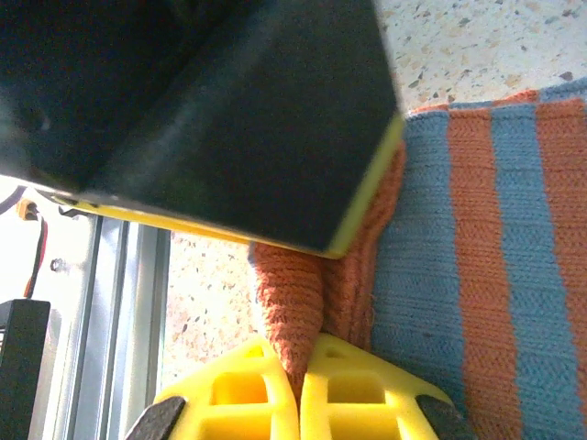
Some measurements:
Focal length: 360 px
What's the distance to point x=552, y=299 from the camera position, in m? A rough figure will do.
Looks like 0.07 m.
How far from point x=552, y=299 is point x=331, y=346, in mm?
Estimated: 47 mm.
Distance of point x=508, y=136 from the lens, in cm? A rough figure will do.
Around 8 cm.
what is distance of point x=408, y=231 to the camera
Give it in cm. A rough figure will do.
Maybe 9 cm.
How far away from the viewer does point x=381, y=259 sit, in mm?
Close to 95 mm.
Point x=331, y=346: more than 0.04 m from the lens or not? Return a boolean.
True
